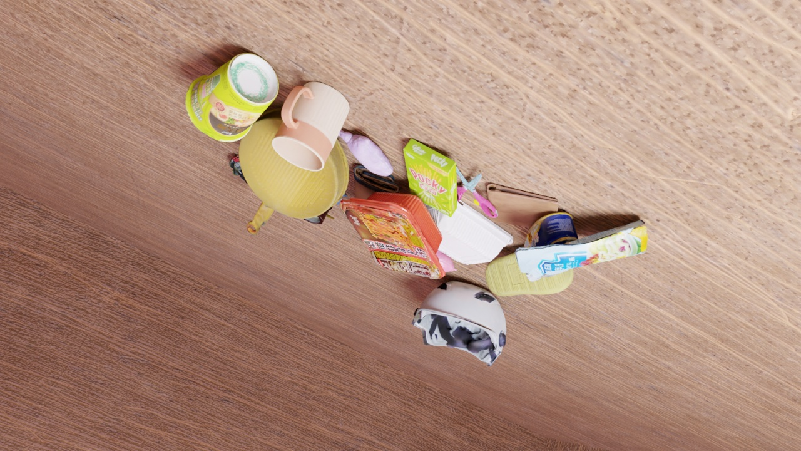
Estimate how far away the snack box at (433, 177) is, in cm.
93.8
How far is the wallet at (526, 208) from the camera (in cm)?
94.1
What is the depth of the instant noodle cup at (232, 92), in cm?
86.4
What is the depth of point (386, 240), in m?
0.973
